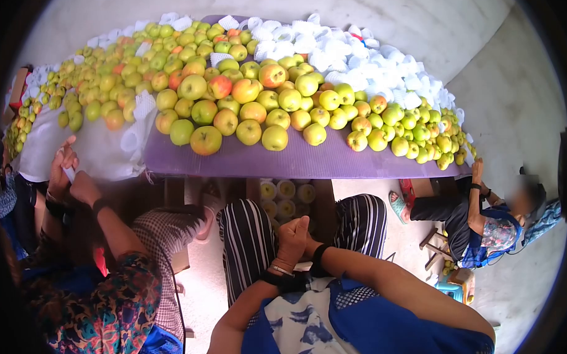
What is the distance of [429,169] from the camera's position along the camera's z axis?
0.636 m

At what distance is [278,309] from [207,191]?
64.8cm

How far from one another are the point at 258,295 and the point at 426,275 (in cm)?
136.0

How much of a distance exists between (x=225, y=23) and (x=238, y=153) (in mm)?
619

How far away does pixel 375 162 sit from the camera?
0.563 meters

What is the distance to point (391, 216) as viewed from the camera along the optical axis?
1.009m

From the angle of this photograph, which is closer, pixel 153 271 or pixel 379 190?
pixel 153 271

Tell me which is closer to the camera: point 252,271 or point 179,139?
point 252,271

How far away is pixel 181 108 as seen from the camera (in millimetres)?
418

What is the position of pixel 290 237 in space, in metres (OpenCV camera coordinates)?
(0.014, 0.121, 0.367)

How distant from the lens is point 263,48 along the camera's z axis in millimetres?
532

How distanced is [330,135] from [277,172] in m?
0.203

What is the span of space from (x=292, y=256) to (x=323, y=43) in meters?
0.680

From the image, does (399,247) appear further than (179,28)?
Yes

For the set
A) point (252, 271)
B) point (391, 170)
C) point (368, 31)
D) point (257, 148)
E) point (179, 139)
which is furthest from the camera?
point (368, 31)

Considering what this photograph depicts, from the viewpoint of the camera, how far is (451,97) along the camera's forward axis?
0.818 m

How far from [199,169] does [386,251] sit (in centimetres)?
106.8

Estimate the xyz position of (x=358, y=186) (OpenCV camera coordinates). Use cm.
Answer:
(45.4, 5.6, 108.8)

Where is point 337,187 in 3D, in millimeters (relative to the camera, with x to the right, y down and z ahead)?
(310, 62, 1055)

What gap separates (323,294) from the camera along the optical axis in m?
0.302

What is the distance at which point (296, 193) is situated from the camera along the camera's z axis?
32.20 inches

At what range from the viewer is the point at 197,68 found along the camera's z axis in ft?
1.371

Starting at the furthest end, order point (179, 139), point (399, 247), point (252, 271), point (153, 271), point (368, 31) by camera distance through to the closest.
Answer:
point (399, 247) → point (368, 31) → point (179, 139) → point (252, 271) → point (153, 271)
